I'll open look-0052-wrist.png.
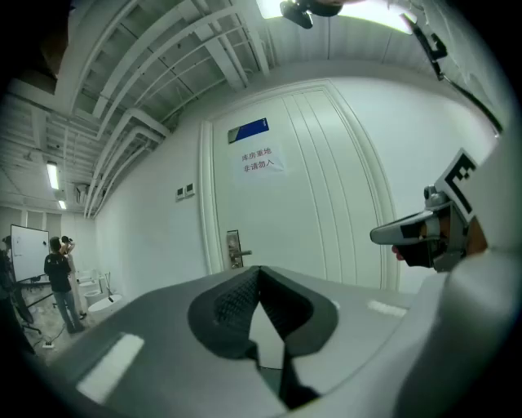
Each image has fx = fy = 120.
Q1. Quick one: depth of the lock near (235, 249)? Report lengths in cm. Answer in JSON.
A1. {"estimate_cm": 66.4}

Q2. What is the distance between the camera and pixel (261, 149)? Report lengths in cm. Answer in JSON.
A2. {"estimate_cm": 69.1}

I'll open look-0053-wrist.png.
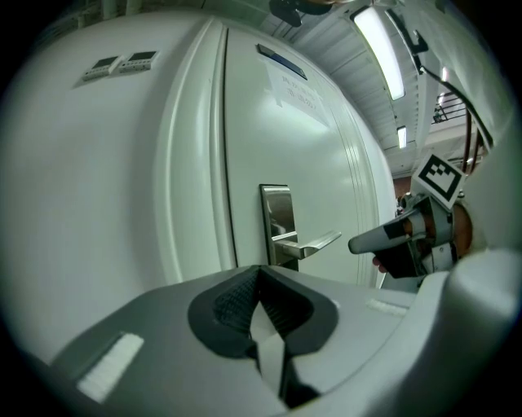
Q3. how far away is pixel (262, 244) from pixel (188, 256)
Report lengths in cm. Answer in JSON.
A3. {"estimate_cm": 12.4}

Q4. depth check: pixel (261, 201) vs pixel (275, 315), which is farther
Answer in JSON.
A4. {"estimate": "pixel (261, 201)"}

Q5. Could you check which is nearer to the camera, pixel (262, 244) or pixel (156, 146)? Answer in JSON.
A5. {"estimate": "pixel (156, 146)"}

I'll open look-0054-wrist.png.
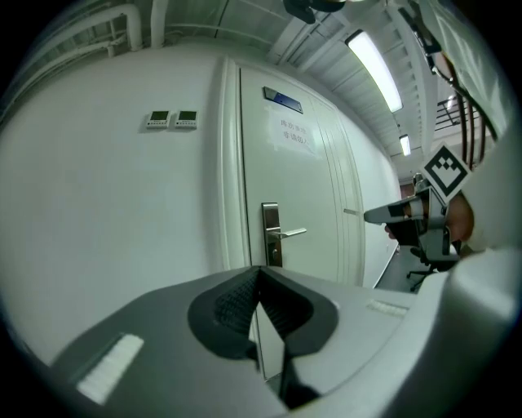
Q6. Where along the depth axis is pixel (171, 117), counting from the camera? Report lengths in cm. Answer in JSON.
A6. {"estimate_cm": 33.4}

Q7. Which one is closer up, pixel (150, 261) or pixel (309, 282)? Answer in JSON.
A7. {"estimate": "pixel (309, 282)"}

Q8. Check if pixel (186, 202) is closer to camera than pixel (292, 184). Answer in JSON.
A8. {"estimate": true}

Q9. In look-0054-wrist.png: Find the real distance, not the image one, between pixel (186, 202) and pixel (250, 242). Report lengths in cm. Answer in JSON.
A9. {"estimate_cm": 25.4}

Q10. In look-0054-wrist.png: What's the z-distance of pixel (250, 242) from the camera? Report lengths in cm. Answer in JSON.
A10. {"estimate_cm": 43.2}

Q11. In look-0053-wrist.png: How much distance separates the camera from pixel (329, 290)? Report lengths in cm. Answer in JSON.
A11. {"estimate_cm": 5.9}

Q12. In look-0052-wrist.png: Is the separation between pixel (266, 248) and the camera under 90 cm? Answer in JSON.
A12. {"estimate": true}

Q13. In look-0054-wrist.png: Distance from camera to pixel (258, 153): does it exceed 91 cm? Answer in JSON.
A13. {"estimate": false}

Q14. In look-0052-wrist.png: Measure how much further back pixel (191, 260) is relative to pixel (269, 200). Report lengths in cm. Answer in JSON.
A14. {"estimate_cm": 11.0}

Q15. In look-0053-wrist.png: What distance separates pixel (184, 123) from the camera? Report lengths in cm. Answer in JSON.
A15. {"estimate_cm": 15.2}

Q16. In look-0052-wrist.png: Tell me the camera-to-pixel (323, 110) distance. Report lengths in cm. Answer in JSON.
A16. {"estimate_cm": 60.2}

